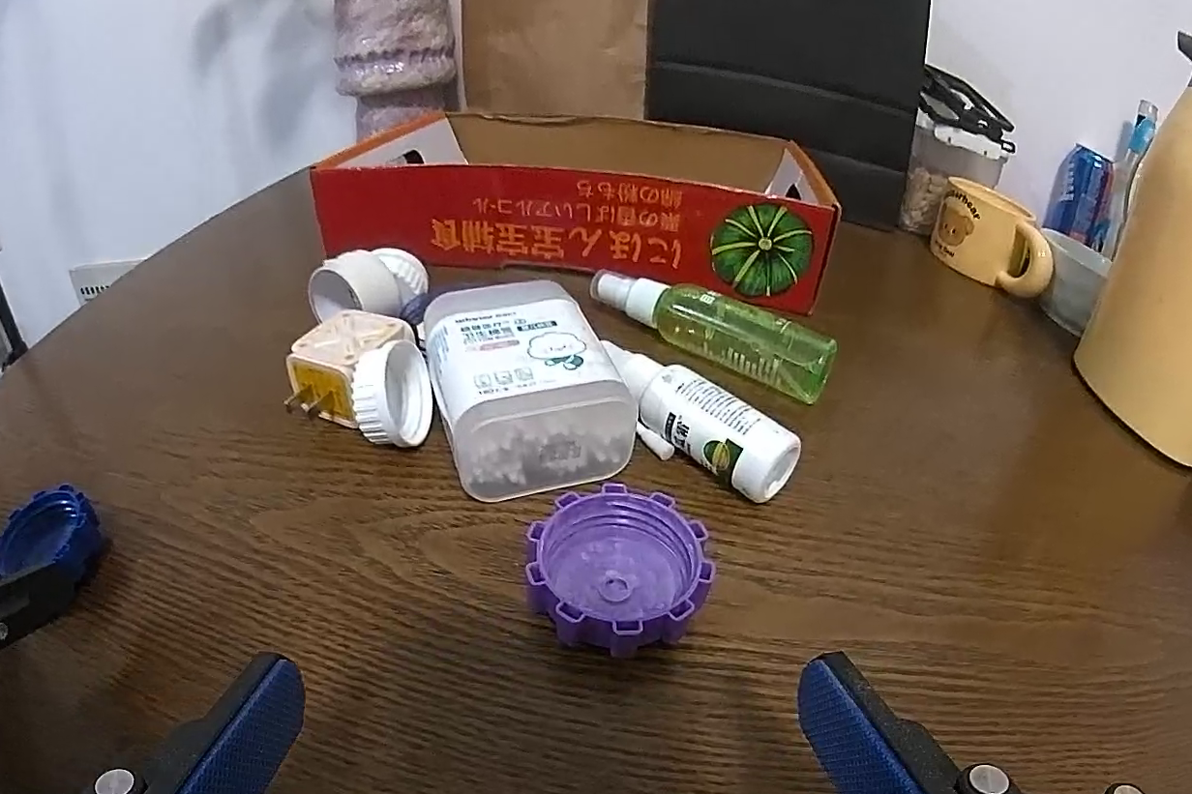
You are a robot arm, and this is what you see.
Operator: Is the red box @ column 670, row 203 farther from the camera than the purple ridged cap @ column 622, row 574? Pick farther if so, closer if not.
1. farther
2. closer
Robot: 1
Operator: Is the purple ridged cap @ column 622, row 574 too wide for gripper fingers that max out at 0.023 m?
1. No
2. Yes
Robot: 2
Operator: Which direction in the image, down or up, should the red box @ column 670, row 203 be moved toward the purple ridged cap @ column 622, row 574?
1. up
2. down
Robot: 2
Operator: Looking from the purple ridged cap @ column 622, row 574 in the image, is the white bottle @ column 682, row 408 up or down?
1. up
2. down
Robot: 1
